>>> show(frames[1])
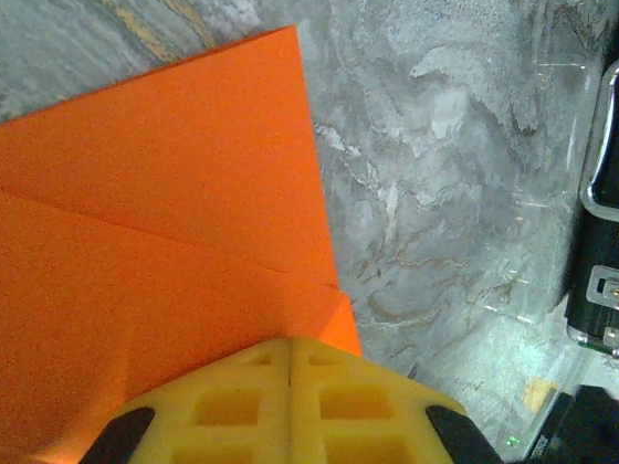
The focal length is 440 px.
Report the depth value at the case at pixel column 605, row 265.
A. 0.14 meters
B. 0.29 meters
B.
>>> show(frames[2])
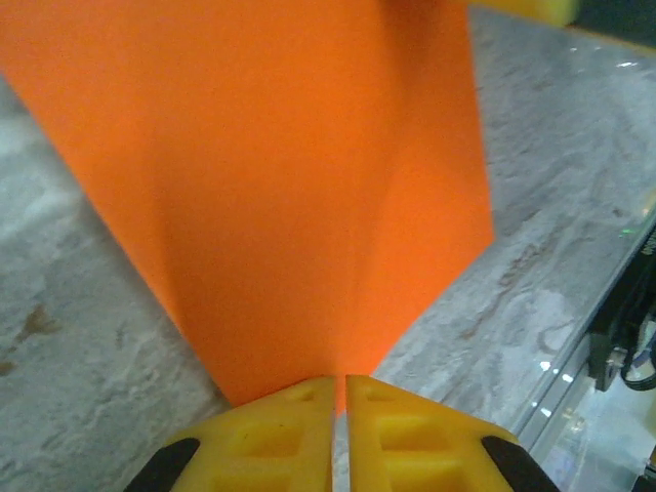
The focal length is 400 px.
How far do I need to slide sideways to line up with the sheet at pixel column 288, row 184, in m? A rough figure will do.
Left 0.01 meters
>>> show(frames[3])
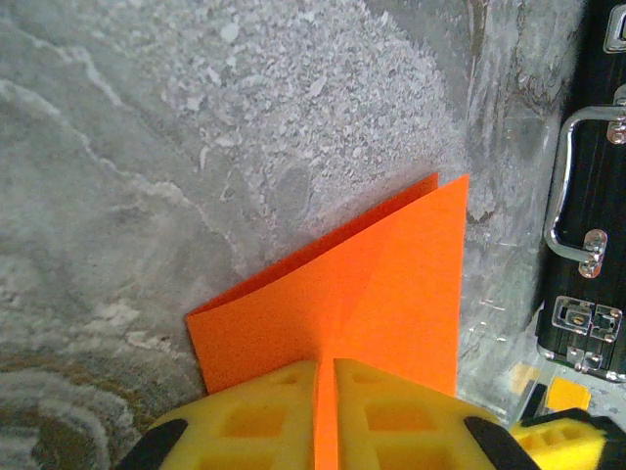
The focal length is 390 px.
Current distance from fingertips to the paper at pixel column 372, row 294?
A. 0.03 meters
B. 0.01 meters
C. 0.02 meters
A.
